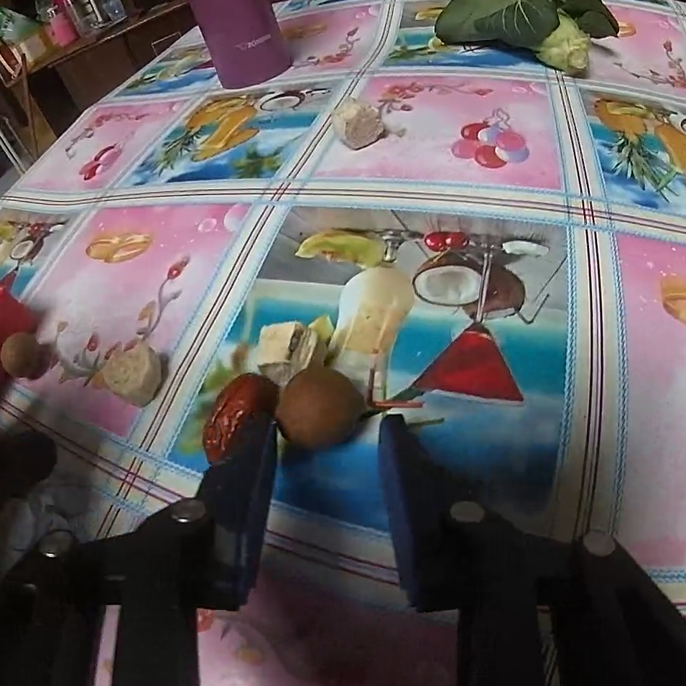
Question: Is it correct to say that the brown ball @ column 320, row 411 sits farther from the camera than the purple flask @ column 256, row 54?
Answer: No.

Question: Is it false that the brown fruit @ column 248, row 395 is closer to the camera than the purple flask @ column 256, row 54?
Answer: No.

